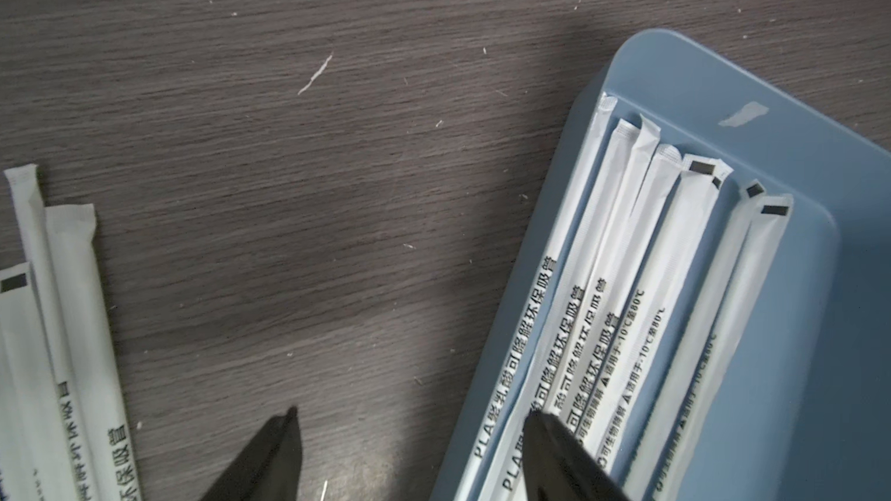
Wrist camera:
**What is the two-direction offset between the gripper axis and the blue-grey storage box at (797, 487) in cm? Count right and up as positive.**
+19.4, -10.8

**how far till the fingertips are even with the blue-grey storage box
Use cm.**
5.3

